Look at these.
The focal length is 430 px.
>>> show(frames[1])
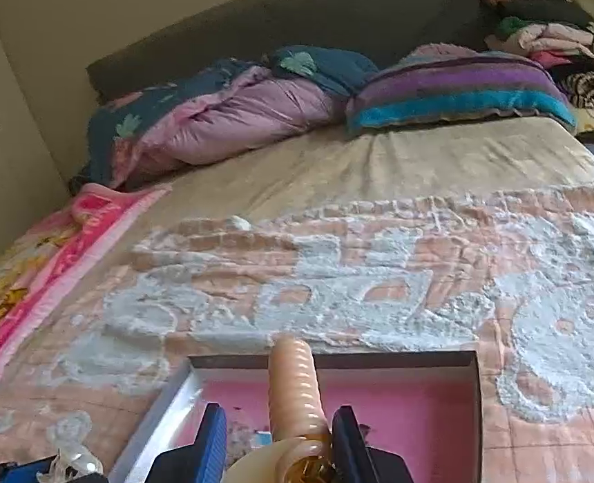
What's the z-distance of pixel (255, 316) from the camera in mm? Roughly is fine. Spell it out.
five hundred thirty-eight millimetres
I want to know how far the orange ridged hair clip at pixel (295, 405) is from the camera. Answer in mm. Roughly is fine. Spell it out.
one hundred twenty-five millimetres
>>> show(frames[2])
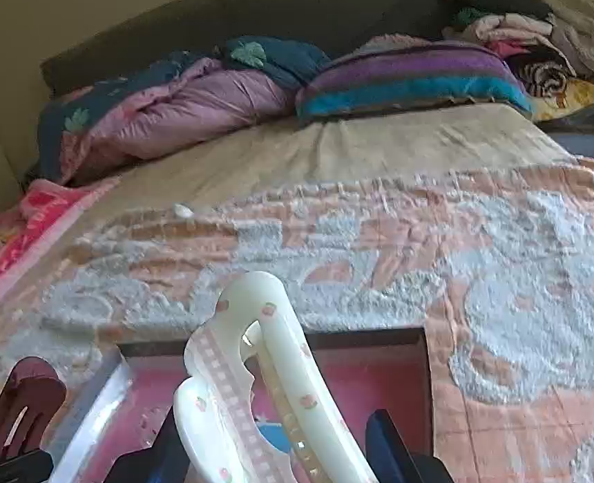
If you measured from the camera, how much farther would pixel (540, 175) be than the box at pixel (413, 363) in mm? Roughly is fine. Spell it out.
two hundred thirty-nine millimetres
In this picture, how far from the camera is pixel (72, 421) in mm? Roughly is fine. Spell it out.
three hundred seventeen millimetres
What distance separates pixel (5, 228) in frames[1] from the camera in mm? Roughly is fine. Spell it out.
two thousand two hundred forty-six millimetres
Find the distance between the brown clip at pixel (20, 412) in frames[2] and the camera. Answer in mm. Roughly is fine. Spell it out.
one hundred sixty-four millimetres
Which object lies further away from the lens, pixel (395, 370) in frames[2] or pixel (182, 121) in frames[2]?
pixel (182, 121) in frames[2]
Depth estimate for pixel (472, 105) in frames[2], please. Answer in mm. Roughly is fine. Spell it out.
one thousand two millimetres
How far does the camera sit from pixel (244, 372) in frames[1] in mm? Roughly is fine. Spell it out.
four hundred twenty-two millimetres
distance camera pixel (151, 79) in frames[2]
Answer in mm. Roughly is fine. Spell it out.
one thousand two hundred sixty-seven millimetres
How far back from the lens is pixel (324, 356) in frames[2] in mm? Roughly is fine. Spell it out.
three hundred forty-four millimetres
